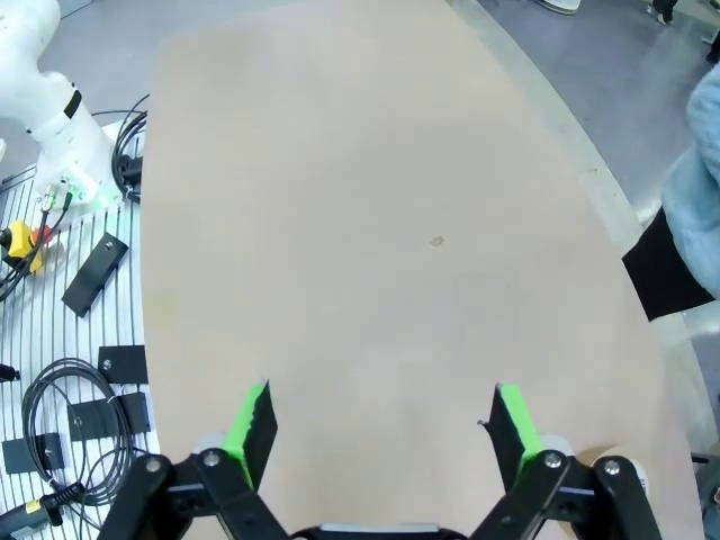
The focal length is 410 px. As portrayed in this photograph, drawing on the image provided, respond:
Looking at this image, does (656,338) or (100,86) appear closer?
(656,338)

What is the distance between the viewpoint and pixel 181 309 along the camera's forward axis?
424mm

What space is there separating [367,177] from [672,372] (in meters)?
1.533

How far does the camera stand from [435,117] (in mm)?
534

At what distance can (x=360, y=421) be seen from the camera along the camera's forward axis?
381 mm

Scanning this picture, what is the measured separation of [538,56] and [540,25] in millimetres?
463

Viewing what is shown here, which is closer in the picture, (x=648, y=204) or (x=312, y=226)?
(x=312, y=226)

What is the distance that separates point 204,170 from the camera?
19.64 inches

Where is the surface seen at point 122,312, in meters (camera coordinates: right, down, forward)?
(-0.390, 0.053, 0.575)

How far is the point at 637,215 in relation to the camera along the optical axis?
151.9 centimetres

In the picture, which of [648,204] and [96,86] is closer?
[648,204]

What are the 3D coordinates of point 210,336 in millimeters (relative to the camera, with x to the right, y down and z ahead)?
(-162, 62, 412)

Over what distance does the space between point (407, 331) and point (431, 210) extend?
15.2 cm

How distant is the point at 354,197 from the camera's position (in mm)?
477

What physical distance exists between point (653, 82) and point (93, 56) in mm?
3830

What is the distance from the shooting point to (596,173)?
1588 mm

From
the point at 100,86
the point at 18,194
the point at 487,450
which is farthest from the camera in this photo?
the point at 100,86

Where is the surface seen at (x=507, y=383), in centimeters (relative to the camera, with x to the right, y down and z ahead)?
(15.5, 10.9, 39.5)

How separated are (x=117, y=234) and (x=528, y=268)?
663 millimetres

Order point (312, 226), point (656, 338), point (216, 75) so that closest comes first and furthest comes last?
point (312, 226)
point (216, 75)
point (656, 338)

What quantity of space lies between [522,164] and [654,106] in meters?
2.310

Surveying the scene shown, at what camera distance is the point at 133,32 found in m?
2.087

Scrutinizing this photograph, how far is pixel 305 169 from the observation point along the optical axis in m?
0.495
